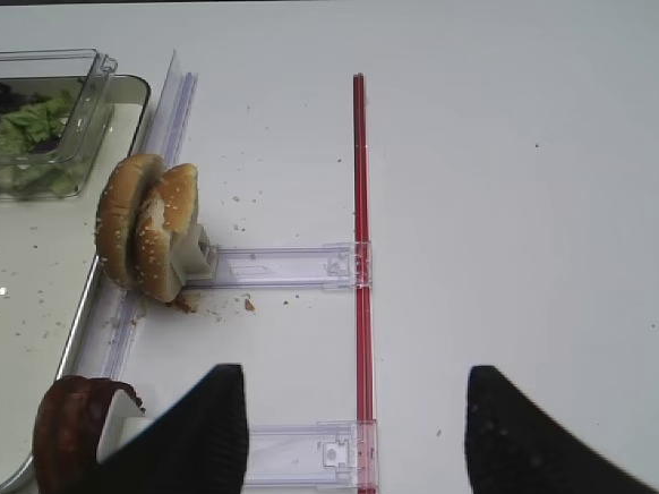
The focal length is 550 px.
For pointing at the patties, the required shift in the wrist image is down.
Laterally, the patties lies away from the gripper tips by 140 millimetres to the left.
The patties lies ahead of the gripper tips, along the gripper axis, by 127 millimetres.
